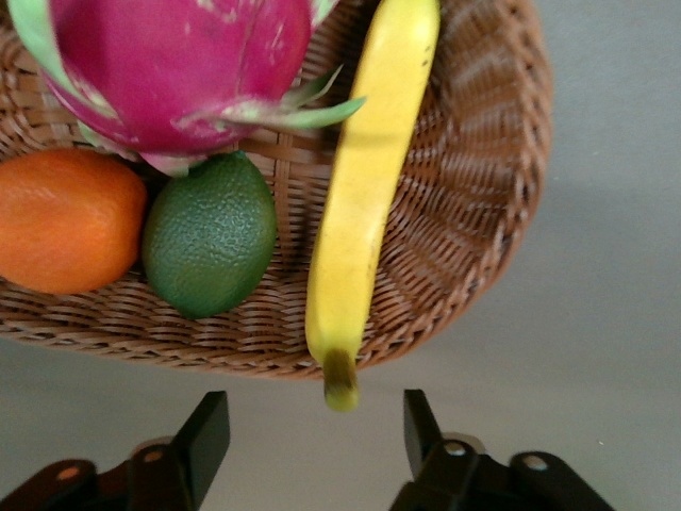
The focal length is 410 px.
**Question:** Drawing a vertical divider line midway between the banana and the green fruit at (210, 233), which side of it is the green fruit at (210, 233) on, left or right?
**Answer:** Left.

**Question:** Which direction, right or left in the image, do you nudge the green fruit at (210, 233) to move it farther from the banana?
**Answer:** Left.

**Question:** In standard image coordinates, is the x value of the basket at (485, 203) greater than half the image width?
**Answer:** Yes.

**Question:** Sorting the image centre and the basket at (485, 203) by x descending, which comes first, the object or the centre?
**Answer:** The object.

